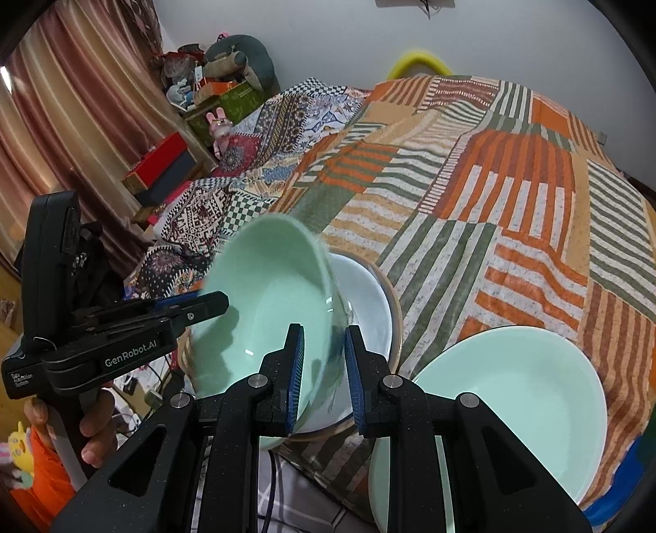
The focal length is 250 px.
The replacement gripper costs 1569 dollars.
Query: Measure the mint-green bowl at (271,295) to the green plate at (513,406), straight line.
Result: ~19.7 cm.
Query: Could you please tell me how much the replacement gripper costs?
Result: 1569 dollars
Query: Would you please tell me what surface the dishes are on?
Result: A bed with a patchwork cover
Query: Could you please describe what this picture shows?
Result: Robot grippers are in front of mint-green and white dishes on a bed with a striped patchwork cover, with curtains and toys in the background.
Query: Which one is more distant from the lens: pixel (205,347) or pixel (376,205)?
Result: Pixel (376,205).
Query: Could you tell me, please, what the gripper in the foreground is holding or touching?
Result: A mint-green bowl
